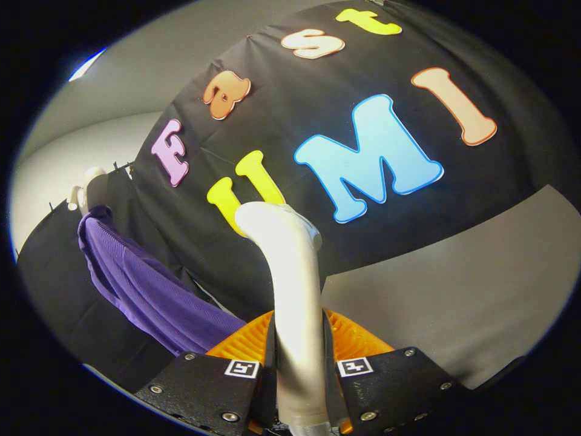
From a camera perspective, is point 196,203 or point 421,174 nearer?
point 421,174

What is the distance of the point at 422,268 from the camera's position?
25.2cm

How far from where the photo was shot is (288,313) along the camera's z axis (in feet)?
0.346

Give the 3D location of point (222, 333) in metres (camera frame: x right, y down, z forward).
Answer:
(-0.109, 0.206, 0.248)

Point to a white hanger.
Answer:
[88, 188]

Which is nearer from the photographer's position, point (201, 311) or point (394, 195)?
point (201, 311)

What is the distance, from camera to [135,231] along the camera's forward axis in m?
0.878

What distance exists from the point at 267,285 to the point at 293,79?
91.0cm

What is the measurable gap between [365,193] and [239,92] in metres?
0.601

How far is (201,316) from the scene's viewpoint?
0.799 ft

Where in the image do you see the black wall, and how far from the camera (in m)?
[364, 241], 0.597 m

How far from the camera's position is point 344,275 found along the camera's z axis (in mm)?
376

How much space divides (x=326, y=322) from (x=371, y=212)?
50.3cm

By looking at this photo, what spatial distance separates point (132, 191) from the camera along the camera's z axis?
952 millimetres

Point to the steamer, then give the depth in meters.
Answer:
(294, 290), 0.113 meters

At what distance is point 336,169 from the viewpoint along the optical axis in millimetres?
550

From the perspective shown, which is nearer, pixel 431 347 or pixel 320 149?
pixel 431 347

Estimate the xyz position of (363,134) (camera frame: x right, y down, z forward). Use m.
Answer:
(0.193, -0.260, 0.464)

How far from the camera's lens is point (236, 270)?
86.4 cm

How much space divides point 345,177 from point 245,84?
20.70 inches
